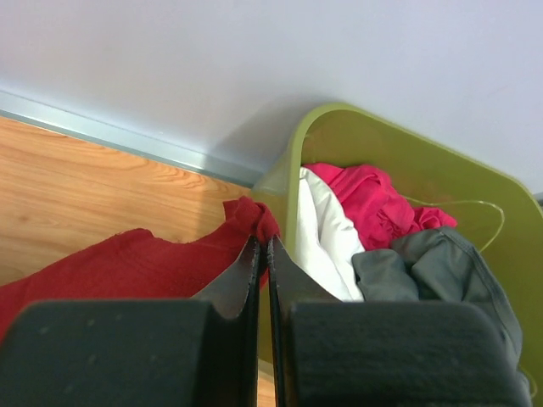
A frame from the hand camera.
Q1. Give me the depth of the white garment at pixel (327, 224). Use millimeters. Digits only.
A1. 338

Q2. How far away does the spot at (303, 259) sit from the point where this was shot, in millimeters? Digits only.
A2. 263

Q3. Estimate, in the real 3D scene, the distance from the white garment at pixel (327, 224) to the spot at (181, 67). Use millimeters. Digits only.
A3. 203

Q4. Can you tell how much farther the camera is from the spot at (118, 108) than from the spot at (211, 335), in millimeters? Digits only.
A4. 309

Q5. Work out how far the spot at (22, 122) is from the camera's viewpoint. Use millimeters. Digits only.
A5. 336

